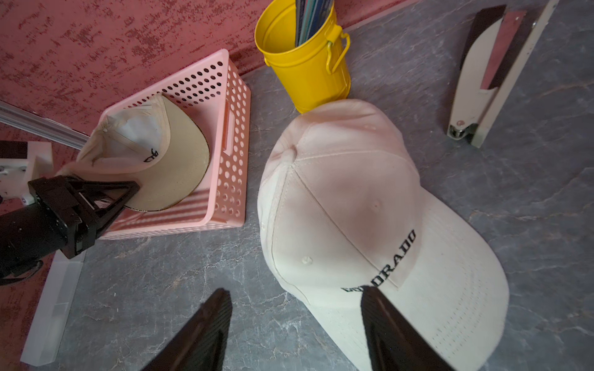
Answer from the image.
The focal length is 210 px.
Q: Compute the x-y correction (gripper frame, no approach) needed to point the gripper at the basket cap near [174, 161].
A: Move the gripper 214 mm left and 48 mm down.
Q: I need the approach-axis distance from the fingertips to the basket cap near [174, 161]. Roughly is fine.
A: Still 281 mm.
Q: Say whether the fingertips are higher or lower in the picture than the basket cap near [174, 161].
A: In the picture, the fingertips appear lower than the basket cap near [174, 161].
